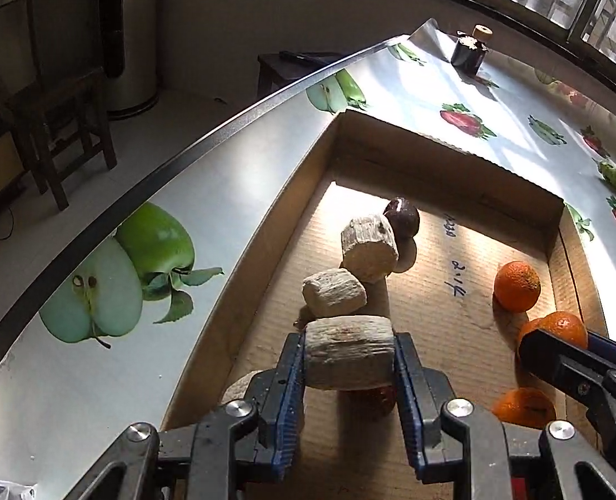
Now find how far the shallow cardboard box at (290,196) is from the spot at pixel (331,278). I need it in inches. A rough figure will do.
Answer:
Roughly 2 inches.
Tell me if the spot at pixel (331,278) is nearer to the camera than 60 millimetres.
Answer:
No
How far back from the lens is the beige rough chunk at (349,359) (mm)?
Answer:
I'd estimate 105 millimetres.
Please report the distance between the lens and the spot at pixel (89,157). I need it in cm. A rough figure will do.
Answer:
Estimated at 124 centimetres.
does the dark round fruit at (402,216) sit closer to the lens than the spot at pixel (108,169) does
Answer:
Yes
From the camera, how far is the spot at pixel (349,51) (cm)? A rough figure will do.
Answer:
Somewhere near 124 centimetres.
